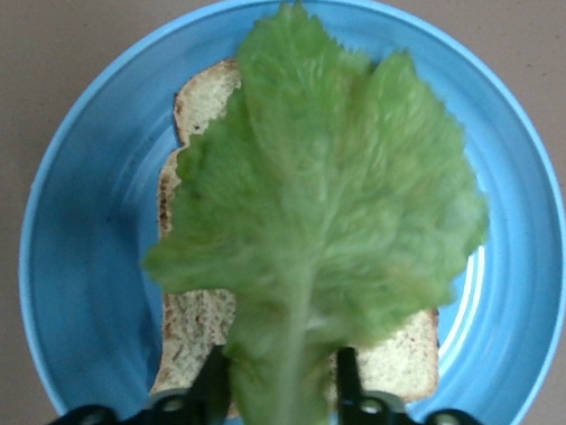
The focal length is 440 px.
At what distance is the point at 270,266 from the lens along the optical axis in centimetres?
14.4

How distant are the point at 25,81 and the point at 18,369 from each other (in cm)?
11.3

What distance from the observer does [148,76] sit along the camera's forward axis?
162 mm

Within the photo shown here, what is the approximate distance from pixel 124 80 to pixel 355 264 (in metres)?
0.104

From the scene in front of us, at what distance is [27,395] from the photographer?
175 mm

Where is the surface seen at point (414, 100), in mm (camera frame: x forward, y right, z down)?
(153, 47, -40)

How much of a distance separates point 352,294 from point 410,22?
105mm

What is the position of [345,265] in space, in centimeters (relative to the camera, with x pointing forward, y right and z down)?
(14.5, 2.1, 1.8)

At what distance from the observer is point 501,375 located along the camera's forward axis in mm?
171

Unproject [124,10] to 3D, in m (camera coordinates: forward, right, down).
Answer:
(0.180, -0.064, -0.082)

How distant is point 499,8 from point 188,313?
19.0 cm

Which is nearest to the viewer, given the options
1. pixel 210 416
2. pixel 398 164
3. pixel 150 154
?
pixel 210 416

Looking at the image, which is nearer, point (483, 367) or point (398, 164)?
point (398, 164)

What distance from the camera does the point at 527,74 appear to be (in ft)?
0.634

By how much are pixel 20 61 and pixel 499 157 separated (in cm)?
19.7

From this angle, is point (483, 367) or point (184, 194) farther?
point (483, 367)

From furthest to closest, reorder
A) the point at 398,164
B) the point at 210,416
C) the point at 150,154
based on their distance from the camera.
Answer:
the point at 150,154 → the point at 398,164 → the point at 210,416

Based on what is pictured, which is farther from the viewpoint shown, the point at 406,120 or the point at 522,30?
the point at 522,30

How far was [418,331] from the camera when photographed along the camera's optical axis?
0.158 meters

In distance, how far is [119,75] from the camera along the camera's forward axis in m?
0.156

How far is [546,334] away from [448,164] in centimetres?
8.0

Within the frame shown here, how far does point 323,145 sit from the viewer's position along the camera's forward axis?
14.3 centimetres

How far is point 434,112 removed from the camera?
0.509ft
